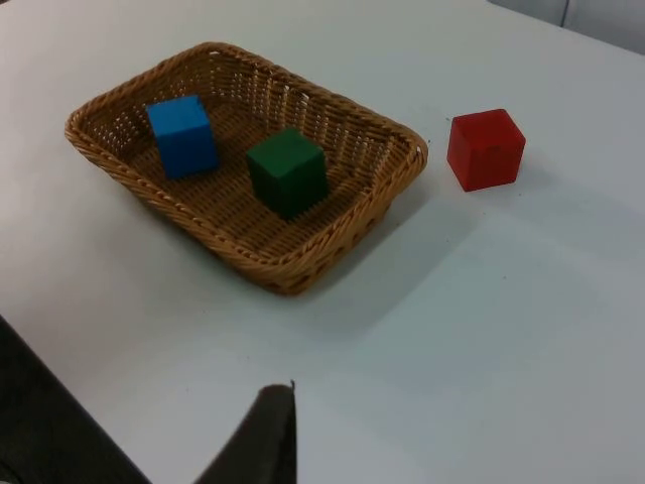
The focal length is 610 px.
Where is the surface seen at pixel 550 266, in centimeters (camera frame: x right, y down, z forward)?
(18.4, 0.6, 49.7)

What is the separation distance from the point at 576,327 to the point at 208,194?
33.0cm

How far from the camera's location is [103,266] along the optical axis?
519 millimetres

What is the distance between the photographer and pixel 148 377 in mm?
447

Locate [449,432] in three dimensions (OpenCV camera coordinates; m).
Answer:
(0.085, 0.114, 0.408)

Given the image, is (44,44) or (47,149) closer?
(47,149)

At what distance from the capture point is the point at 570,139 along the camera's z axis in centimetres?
60.1

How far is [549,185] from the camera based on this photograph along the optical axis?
56.0 centimetres

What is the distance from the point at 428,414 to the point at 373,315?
9.0cm

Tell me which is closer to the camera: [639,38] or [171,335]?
[171,335]

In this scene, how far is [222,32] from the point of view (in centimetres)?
76.6

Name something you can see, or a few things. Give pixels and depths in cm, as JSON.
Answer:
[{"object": "red cube", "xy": [486, 148], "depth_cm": 52.4}, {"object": "basket", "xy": [303, 272], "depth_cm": 46.0}]

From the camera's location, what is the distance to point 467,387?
1.409ft

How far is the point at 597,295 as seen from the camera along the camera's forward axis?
0.476 m

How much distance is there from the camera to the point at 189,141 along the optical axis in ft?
1.811

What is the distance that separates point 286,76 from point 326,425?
33.3 centimetres

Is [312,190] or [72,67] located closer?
[312,190]

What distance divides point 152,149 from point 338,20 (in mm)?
315
